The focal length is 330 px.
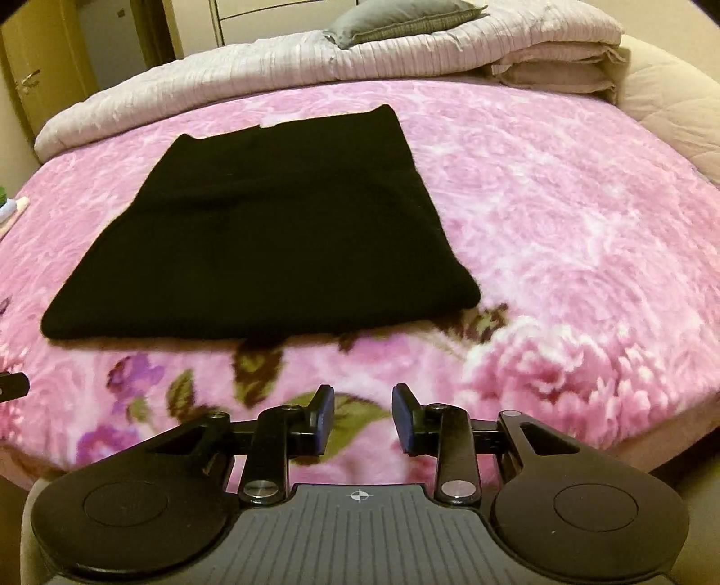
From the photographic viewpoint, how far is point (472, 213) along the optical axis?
12.68 inches

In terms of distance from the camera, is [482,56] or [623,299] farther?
[482,56]

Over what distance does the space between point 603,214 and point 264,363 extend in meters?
0.412

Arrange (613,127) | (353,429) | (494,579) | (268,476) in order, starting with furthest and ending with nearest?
1. (613,127)
2. (353,429)
3. (268,476)
4. (494,579)

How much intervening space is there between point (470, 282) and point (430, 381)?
3.02 inches

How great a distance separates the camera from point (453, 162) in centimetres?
40.1

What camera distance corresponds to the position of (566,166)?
1.299ft

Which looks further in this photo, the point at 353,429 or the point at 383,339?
the point at 383,339

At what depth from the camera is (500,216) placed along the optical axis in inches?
12.47

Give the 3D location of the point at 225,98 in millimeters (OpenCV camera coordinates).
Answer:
(-333, -533, 669)

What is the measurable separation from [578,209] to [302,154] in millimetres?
363

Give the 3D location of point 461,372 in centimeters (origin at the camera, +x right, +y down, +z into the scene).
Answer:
(6.9, 4.1, 21.1)

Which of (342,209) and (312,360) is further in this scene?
(342,209)

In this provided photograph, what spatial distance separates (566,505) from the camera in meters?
0.045

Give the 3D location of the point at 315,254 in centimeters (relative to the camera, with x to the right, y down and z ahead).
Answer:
(-3.4, -4.5, 26.5)

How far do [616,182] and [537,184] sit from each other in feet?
0.583

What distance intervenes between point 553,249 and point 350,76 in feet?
2.159

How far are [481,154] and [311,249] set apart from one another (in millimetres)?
313

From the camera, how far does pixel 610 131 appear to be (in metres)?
0.515

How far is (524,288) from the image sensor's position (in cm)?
25.1

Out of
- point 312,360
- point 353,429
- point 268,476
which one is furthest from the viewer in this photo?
point 312,360

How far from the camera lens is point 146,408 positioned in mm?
207

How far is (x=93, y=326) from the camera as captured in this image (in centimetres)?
23.7
